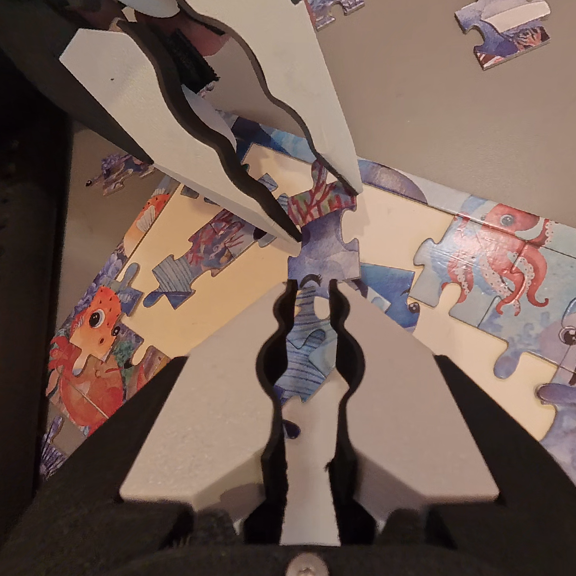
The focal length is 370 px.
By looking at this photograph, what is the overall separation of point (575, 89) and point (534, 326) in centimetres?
12.4

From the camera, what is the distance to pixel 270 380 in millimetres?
99

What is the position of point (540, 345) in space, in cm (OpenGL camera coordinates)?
(10.7, -2.5, -14.9)

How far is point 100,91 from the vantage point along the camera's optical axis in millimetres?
141

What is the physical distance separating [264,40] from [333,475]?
0.17 meters

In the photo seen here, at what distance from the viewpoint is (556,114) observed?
7.21 inches

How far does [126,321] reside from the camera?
0.771ft

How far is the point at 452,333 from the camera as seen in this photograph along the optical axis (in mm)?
164

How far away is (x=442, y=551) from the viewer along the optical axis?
4.8 cm

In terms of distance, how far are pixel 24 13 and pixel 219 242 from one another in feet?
0.40

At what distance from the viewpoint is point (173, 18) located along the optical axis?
6.40 inches

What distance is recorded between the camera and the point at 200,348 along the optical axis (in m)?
0.10

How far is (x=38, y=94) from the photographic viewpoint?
1.004ft

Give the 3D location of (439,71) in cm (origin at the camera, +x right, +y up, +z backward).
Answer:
(8.6, 12.0, -21.8)

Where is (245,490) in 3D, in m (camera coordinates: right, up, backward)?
(-0.008, -0.038, -0.066)
